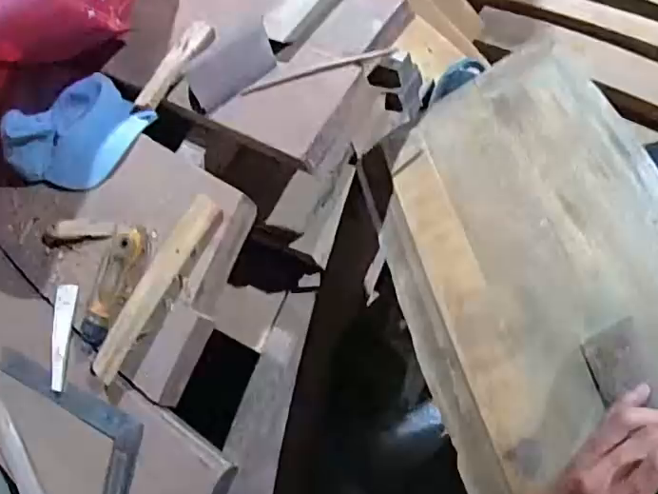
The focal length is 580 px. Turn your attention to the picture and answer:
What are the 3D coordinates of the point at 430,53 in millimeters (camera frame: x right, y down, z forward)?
(158, -341, 984)

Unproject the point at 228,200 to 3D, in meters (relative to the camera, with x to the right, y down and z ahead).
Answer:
(-0.103, -0.047, 0.577)

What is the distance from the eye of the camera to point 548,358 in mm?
434

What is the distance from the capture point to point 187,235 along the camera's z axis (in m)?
0.56

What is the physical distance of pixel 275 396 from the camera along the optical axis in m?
0.76

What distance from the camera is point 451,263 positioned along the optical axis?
0.54 meters

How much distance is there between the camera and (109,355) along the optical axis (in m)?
0.55

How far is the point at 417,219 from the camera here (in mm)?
601

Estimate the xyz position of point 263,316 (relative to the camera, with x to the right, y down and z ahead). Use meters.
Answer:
(-0.089, 0.089, 0.780)

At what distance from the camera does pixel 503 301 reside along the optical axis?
486 millimetres

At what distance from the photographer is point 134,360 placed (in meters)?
0.55

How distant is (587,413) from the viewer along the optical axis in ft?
1.28
